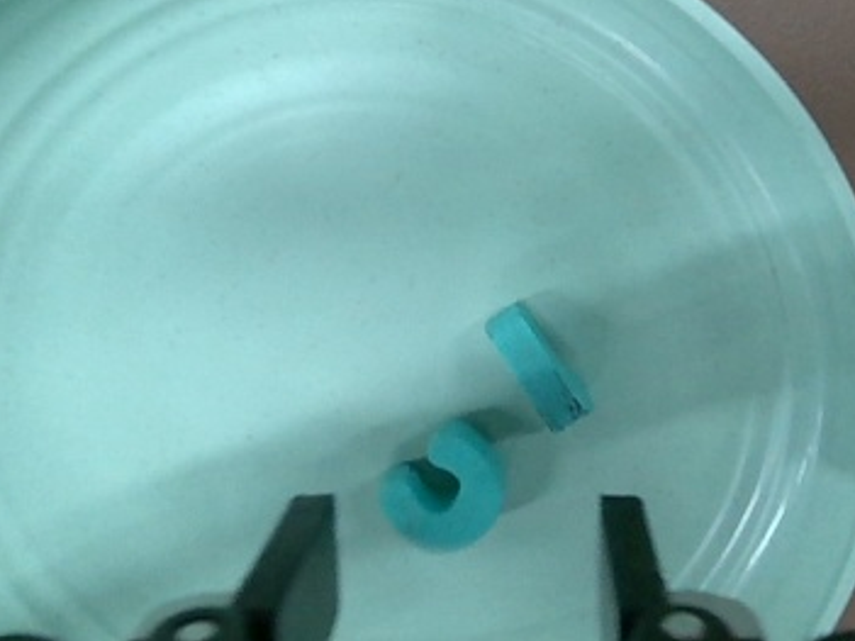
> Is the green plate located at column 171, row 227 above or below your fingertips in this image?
The green plate located at column 171, row 227 appears above the fingertips in the image.
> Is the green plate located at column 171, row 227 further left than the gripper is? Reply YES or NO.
YES
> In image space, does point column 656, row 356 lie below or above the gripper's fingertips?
Point column 656, row 356 appears above the gripper's fingertips in the photo.
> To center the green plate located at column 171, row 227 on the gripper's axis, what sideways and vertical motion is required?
It's 0.057 meters to the left and 0.053 meters up.
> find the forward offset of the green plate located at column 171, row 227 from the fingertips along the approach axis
Still 0.022 meters.
